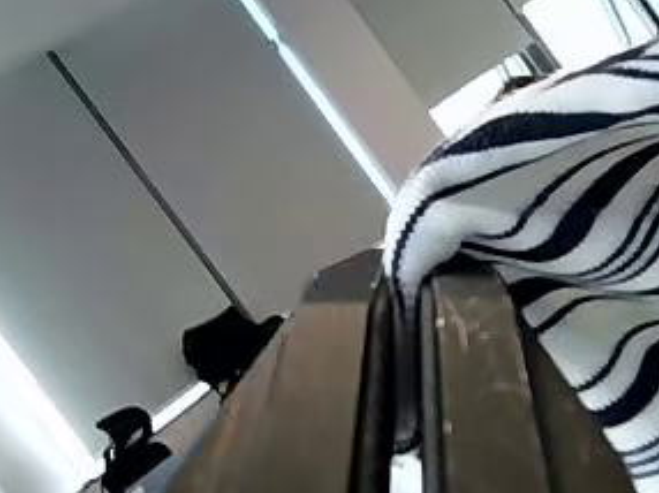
### what is distance of the spot at pixel (275, 353) to the camera
a. 14 centimetres
b. 7 centimetres
c. 28 centimetres
d. 54 centimetres
b. 7 centimetres

### depth of the spot at pixel (355, 314)
a. 16 centimetres
b. 35 centimetres
c. 8 centimetres
d. 4 centimetres
c. 8 centimetres

### Need depth of the spot at pixel (544, 422) from the camera.
a. 14 centimetres
b. 6 centimetres
c. 9 centimetres
b. 6 centimetres

### How far from the camera would you say the spot at pixel (455, 208) is?
a. 8 centimetres
b. 2 centimetres
c. 4 centimetres
d. 6 centimetres
a. 8 centimetres

### Can you tell how far the spot at pixel (505, 222) is from the camera?
a. 5 centimetres
b. 9 centimetres
c. 16 centimetres
b. 9 centimetres

### I want to know how far the spot at pixel (489, 249) is from the camera.
a. 9 centimetres
b. 19 centimetres
c. 42 centimetres
d. 91 centimetres
a. 9 centimetres

